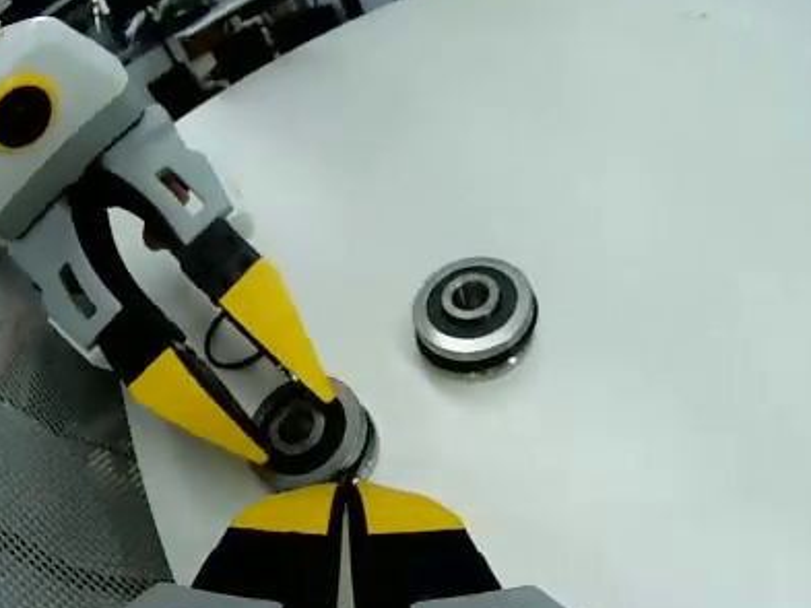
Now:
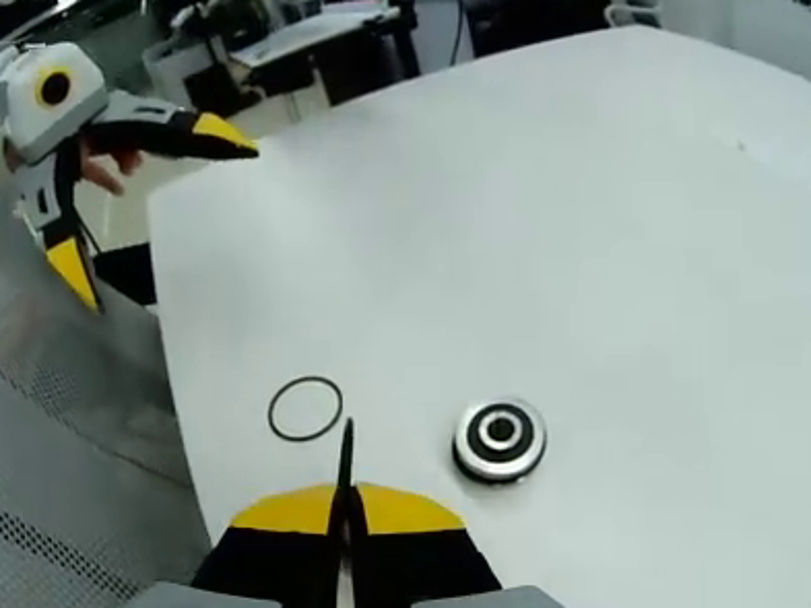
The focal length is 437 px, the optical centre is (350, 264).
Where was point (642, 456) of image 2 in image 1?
[668, 313]
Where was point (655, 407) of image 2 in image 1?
[669, 255]
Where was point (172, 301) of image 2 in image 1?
hidden
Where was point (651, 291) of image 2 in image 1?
[633, 141]
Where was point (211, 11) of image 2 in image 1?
[163, 13]
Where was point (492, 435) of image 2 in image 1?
[460, 304]
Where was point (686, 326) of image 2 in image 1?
[683, 169]
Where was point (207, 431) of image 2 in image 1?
hidden
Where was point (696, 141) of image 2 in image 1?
[656, 16]
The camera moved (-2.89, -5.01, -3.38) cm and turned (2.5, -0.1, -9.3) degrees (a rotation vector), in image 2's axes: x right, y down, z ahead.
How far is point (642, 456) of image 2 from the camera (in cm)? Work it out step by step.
Same point in image 1: (668, 313)
Lens distortion: too large to triangulate
Estimated depth ≈ 16.0 cm
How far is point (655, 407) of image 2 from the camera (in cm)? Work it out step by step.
Same point in image 1: (669, 255)
Lens distortion: too large to triangulate
Estimated depth ≈ 17.6 cm
